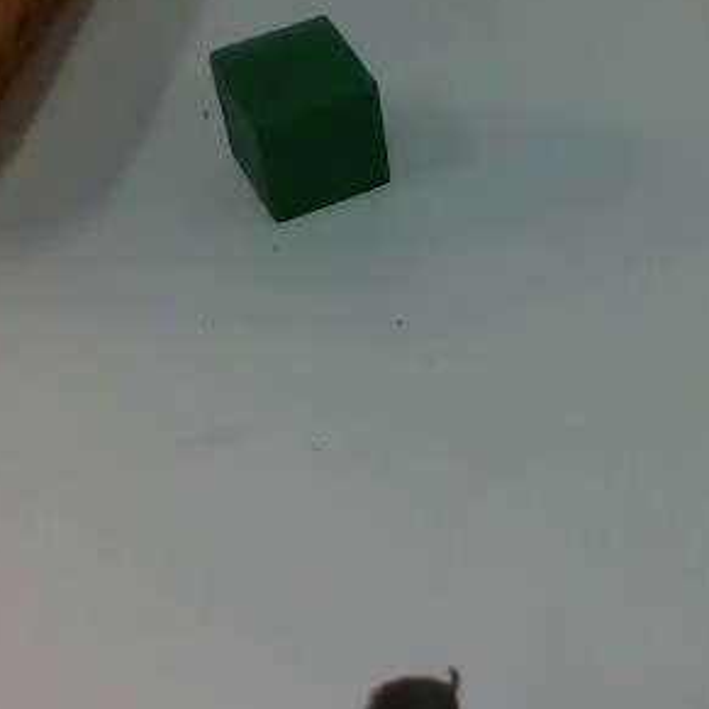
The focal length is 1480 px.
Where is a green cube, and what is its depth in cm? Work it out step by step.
Location: (296, 91)
Endpoints: (276, 33), (333, 204)
Size in pixels = sqrt((333 - 276)**2 + (204 - 33)**2) = 180 px
True size ~ 6.7 cm
Distance = focal length * true size / size in pixels = 1480 * 6.7 / 180 = 55.1 cm
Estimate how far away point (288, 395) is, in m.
0.51
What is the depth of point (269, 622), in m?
0.46
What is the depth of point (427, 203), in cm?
57.5
